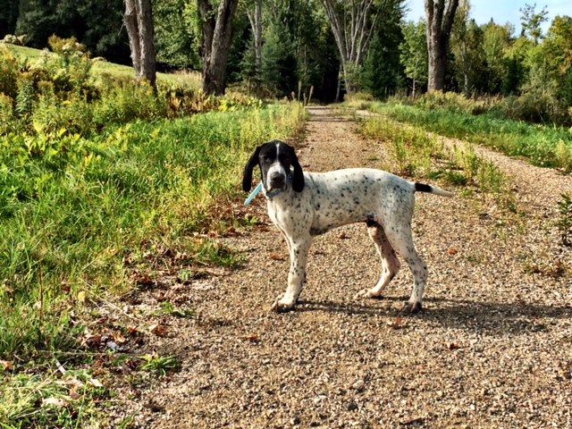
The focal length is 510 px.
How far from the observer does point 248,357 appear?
11.2 feet

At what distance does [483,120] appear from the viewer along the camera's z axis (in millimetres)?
16094

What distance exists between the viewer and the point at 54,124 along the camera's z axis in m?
8.94

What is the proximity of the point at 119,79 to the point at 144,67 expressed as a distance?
1.98m

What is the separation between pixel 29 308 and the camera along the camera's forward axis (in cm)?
351

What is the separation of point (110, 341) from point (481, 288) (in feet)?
10.3

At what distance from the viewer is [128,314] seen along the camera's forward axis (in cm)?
394

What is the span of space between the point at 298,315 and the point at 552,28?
50.1m

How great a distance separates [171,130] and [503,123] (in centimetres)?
1048

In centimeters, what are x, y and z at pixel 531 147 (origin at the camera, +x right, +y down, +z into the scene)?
(544, -148, 1133)

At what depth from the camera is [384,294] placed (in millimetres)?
4461

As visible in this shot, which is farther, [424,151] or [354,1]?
[354,1]

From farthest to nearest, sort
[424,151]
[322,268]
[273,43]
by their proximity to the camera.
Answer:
[273,43] → [424,151] → [322,268]

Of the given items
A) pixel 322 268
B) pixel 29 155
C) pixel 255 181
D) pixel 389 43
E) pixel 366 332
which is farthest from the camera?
pixel 389 43

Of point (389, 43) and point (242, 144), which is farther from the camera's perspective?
point (389, 43)

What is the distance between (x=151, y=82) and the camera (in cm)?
1611

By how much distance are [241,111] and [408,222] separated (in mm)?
11067

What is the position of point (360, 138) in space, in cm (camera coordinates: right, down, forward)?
(204, -209, 1396)

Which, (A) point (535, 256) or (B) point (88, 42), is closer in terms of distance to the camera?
(A) point (535, 256)

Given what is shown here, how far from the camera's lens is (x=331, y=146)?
39.7ft

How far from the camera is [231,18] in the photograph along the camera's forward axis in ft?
62.0

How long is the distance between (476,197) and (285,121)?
289 inches

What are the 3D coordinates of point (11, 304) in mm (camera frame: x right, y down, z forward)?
(-1991, 651, 3703)
